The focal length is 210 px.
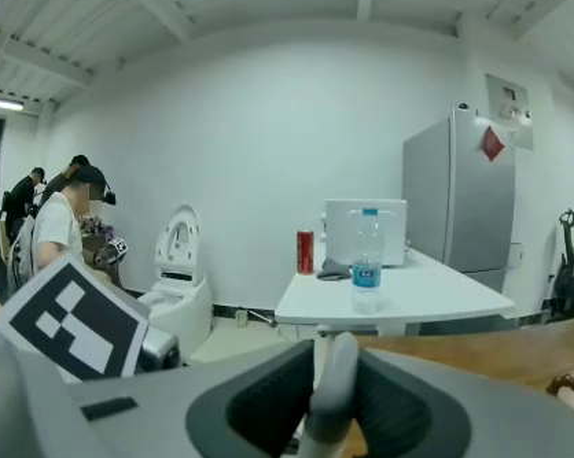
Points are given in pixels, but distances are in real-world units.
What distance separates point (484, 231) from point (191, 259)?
5.902 ft

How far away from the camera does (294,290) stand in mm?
560

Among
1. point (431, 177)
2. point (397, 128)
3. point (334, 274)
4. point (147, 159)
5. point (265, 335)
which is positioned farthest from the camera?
point (147, 159)

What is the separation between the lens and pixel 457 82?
1143mm

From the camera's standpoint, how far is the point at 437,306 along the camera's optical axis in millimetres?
380

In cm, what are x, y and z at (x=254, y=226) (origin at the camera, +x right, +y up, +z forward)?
(-25.4, 1.7, 165.0)

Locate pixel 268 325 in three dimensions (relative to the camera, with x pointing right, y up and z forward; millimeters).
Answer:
(-180, -819, 1689)

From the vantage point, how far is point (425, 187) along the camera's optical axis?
1025mm

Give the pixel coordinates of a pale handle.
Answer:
(335, 373)

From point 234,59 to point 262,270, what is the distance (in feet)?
6.074

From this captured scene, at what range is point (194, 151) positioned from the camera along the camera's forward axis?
5.636ft

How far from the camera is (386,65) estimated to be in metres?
1.295

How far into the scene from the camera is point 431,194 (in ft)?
3.139

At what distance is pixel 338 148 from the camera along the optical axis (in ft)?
4.739

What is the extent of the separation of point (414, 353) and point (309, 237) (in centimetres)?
46.1

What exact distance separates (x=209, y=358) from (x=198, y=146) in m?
1.631

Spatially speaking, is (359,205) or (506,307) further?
(359,205)
